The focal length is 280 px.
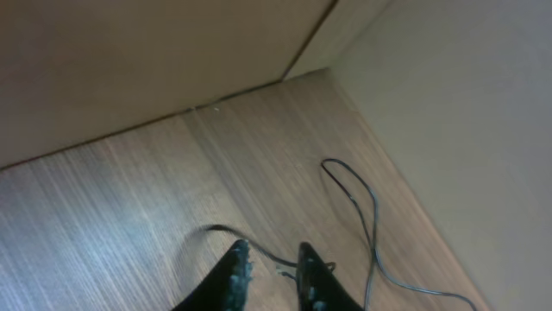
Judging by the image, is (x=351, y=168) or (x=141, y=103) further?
(x=351, y=168)

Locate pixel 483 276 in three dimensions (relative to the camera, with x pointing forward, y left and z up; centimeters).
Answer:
(43.1, -32.2, -18.6)

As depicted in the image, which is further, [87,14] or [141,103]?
[141,103]

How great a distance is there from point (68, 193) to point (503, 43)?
474 mm

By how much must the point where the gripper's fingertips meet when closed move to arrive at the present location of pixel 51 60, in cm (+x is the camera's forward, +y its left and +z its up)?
(9.0, 15.0, 9.7)

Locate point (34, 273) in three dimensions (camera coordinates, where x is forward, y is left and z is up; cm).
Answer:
(23.5, 20.6, -9.9)

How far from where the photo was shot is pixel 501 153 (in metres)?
0.35

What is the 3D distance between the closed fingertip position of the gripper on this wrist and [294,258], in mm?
256

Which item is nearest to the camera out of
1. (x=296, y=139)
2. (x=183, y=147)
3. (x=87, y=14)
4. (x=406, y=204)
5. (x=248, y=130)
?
(x=87, y=14)

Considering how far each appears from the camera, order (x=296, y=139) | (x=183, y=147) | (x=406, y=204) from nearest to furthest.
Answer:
(x=183, y=147)
(x=296, y=139)
(x=406, y=204)

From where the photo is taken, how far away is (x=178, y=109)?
337 millimetres

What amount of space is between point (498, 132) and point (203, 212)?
36.5cm

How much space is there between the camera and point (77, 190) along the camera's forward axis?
27.1 cm

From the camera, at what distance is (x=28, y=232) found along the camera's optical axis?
244mm

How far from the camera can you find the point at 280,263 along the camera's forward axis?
1.071 feet

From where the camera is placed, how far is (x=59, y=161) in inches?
10.82

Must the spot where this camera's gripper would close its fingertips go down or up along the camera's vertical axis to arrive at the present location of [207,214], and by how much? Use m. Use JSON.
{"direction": "down", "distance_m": 0.031}

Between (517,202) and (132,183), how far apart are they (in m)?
0.47

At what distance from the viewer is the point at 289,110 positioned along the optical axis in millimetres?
424

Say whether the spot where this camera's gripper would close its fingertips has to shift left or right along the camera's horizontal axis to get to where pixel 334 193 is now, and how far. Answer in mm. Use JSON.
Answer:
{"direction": "right", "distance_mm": 82}

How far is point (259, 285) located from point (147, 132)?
213mm

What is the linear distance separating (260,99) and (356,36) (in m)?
0.17

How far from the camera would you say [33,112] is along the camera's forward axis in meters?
0.21

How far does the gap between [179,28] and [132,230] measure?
7.71 inches

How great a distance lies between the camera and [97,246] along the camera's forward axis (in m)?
0.26

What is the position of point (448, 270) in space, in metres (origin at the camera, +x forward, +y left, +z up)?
(0.428, -0.265, -0.176)
